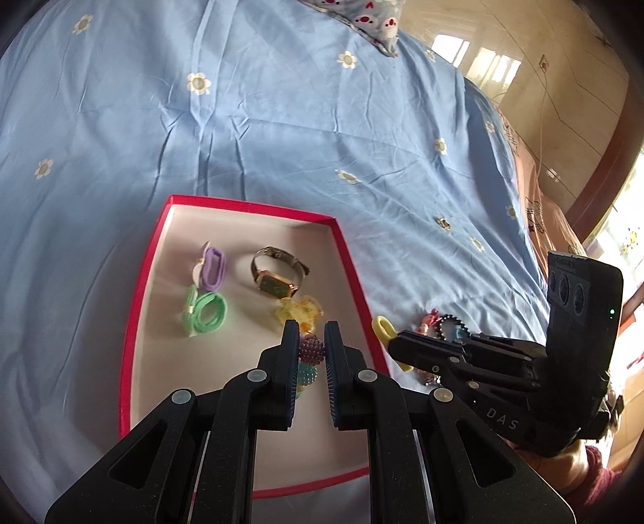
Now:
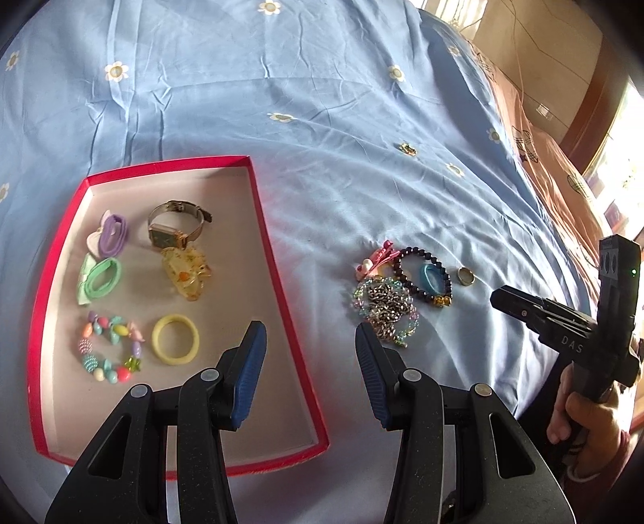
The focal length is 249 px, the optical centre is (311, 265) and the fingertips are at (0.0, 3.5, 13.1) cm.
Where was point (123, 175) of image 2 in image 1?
[213, 205]
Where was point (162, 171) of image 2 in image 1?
[256, 212]
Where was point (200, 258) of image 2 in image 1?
[316, 311]
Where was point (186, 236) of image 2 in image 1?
[296, 288]
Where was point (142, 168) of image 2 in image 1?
[235, 204]
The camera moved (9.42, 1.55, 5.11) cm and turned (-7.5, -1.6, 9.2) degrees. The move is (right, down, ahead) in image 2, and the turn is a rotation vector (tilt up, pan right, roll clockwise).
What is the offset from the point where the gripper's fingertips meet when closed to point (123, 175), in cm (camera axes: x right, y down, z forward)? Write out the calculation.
Match in image 1: (213, 205)
Lens distortion: too large to triangulate
Estimated depth ~ 20.6 cm
Right of the camera ~ -21.0 cm
Down from the camera ~ -10.0 cm
From the fingertips = (right, down, depth) - fingertips = (-21.0, -10.0, 20.6) - (0.0, 3.5, 13.1) = (-21.0, -13.5, 7.5) cm
Between the fingers? no
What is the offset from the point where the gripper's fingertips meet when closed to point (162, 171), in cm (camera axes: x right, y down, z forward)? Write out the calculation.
Match in image 1: (256, 212)
Lens distortion: too large to triangulate
Estimated depth ~ 22.6 cm
Right of the camera ~ -16.5 cm
Down from the camera ~ -10.4 cm
From the fingertips = (right, down, depth) - fingertips = (-16.5, -10.4, 22.6) - (0.0, 3.5, 13.1) = (-16.5, -13.9, 9.5) cm
Between the fingers? no
